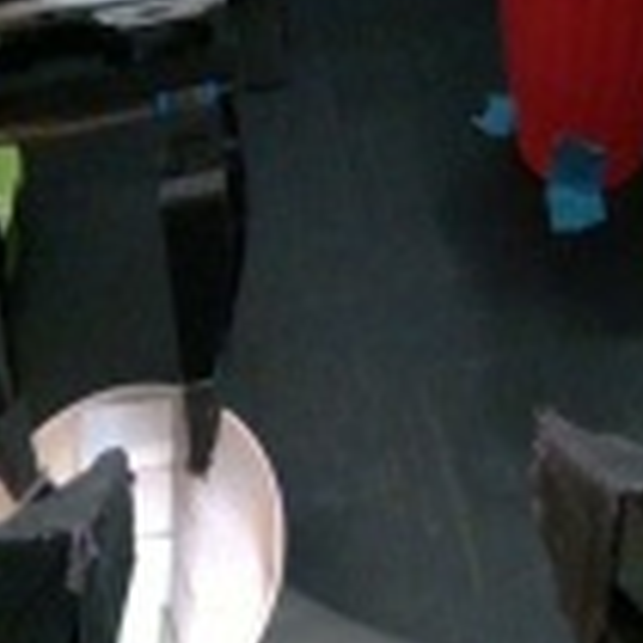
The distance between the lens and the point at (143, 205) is 50.3 centimeters.
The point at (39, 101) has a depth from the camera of 25.2 centimeters.
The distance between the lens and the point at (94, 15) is 24.7 centimeters.
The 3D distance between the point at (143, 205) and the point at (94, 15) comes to 25.8 centimeters.
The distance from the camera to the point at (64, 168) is 52.2 centimeters.
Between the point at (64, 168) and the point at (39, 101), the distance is 27.9 centimeters.
